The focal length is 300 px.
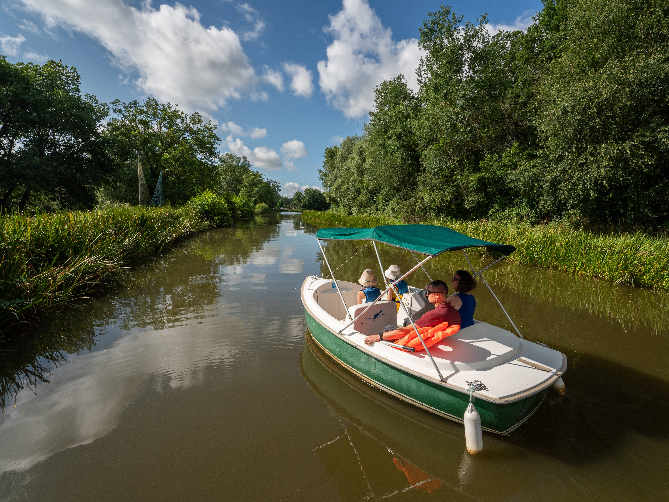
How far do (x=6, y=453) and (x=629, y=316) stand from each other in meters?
9.46

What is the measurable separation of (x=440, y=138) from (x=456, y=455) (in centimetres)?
2039

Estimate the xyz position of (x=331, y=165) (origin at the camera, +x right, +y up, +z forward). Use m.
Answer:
(-0.44, 14.48, 50.78)

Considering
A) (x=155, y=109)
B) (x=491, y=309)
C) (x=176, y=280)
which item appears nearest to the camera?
(x=491, y=309)

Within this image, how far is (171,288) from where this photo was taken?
786 centimetres

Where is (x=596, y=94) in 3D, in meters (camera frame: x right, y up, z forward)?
(9.97, 5.96, 11.08)

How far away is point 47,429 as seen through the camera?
3.04 m

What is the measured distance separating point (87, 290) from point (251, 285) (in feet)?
11.6

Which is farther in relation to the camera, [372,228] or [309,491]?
[372,228]

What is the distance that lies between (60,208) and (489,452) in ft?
53.2

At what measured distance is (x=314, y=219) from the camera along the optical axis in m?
40.9

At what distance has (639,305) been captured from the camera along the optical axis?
21.1 ft

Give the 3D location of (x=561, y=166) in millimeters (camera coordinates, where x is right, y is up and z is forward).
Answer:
(9859, 3654, 12697)

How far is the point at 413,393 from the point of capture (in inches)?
129

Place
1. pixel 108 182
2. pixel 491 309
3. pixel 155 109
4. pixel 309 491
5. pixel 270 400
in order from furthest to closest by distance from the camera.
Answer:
pixel 155 109, pixel 108 182, pixel 491 309, pixel 270 400, pixel 309 491

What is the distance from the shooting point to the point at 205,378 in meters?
3.93

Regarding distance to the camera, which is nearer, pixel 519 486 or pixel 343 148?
pixel 519 486

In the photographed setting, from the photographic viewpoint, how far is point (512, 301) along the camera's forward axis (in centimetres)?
688

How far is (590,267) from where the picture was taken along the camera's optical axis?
8.58m

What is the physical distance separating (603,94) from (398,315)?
12.7 metres

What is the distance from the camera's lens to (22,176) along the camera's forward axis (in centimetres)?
1768

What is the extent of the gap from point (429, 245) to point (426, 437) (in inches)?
81.2

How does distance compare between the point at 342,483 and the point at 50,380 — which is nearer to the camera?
the point at 342,483
